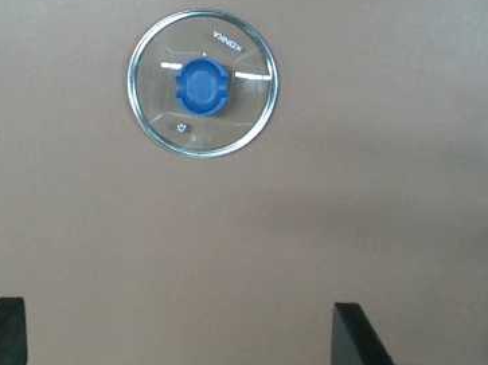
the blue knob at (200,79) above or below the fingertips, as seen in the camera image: above
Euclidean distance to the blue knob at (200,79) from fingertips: 404mm
